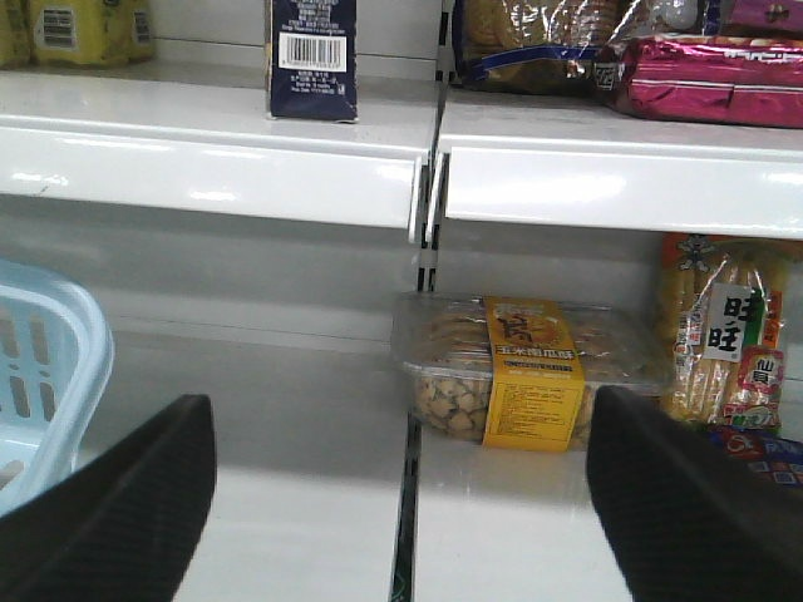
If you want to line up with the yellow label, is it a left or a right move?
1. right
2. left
1
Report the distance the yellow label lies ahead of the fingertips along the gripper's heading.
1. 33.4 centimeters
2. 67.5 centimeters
1
